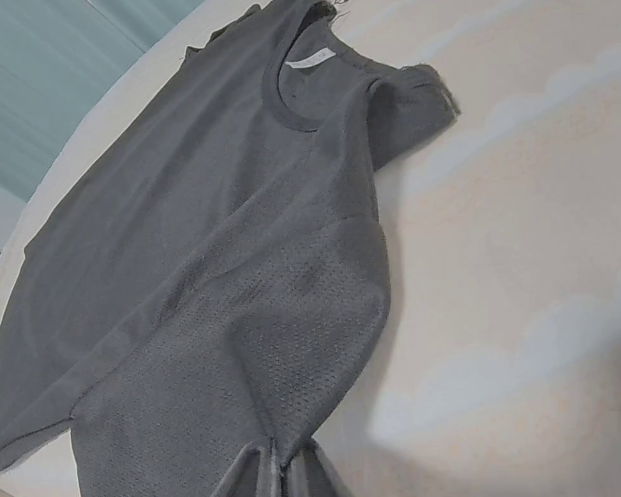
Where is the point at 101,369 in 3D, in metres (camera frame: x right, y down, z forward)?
(-0.123, 0.072, 0.165)

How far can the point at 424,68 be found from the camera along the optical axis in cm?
15.1

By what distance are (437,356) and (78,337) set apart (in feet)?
0.783

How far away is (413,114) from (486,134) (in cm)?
3.0

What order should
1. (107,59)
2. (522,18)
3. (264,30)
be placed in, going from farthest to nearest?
(107,59) > (264,30) > (522,18)

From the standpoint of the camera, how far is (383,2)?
222mm

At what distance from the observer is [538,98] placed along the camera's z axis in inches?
4.35

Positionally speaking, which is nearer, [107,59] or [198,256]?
[198,256]

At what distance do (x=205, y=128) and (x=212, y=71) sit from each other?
0.332 feet

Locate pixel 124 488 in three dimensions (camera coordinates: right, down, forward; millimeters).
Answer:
(-80, 105, 110)

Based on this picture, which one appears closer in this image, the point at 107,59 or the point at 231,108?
the point at 231,108

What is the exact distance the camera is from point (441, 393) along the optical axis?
0.082 meters

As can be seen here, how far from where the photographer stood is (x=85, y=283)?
0.237 m

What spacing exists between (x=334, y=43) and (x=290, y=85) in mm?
47

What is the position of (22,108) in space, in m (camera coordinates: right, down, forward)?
(-1.713, -0.883, 1.477)

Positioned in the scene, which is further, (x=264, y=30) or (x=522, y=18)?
(x=264, y=30)

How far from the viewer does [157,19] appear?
1291 millimetres

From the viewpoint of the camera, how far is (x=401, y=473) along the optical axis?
0.076 m

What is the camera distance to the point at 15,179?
1869mm

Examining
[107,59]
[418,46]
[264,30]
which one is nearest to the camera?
[418,46]

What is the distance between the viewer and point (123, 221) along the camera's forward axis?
0.251 m

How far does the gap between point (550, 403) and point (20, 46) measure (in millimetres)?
2232

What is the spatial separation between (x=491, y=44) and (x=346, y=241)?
128 mm
